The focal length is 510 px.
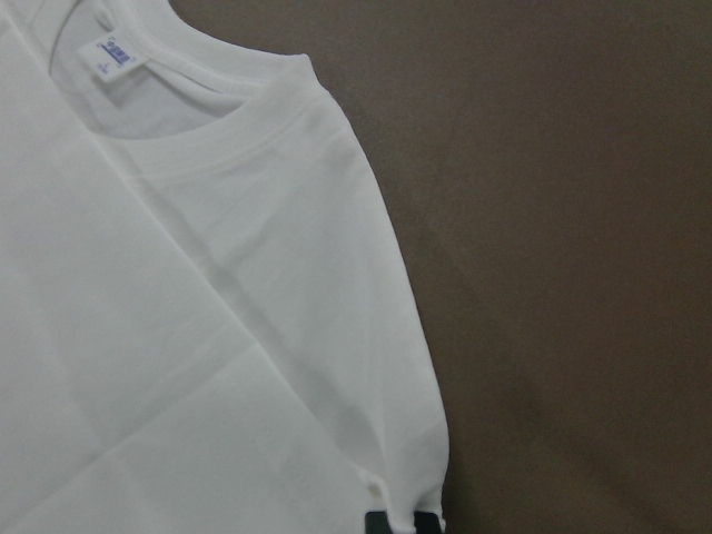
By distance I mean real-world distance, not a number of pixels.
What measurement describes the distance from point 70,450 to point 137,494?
0.032 metres

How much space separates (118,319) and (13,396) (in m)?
0.048

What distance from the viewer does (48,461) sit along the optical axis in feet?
0.604

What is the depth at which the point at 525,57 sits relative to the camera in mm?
221

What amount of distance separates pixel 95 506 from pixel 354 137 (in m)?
0.168

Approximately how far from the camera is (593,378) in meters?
0.168

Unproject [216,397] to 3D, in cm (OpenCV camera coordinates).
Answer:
(-5.0, 4.7, 18.3)

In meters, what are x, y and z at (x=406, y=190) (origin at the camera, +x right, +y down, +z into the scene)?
(0.020, -0.030, 0.206)

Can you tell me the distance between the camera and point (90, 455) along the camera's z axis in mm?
182

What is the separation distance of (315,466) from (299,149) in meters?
0.126

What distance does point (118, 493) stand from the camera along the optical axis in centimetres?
17.6

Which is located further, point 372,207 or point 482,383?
point 372,207

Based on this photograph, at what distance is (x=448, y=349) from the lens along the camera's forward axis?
7.05 inches

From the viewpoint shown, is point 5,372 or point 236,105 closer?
point 5,372

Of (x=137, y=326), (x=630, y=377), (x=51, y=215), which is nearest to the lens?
(x=630, y=377)

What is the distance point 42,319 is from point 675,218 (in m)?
0.245

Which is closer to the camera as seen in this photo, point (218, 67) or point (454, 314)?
point (454, 314)

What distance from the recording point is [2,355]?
0.204 m

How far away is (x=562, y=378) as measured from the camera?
0.170m

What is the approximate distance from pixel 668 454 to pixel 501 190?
4.11 inches

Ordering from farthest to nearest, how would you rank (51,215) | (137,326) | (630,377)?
(51,215) > (137,326) > (630,377)

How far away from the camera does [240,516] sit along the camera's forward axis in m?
0.167

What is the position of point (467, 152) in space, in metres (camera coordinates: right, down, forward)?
(0.045, -0.045, 0.208)
